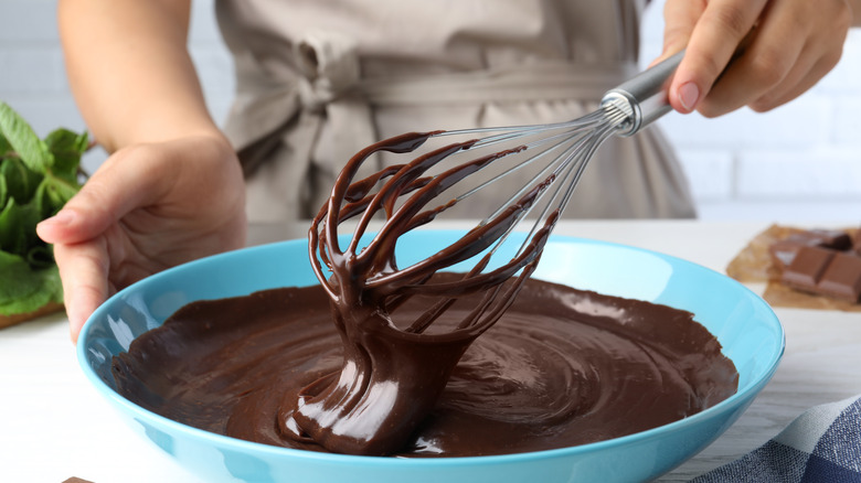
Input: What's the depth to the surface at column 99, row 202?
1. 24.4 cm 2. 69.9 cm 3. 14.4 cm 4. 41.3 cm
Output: 2
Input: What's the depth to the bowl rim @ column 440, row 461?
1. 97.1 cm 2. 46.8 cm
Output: 2
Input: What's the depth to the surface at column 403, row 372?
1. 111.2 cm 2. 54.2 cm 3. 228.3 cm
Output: 2
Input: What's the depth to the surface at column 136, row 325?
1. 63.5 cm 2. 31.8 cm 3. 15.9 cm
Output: 1
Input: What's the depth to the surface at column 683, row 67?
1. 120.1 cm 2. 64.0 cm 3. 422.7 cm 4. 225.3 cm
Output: 2
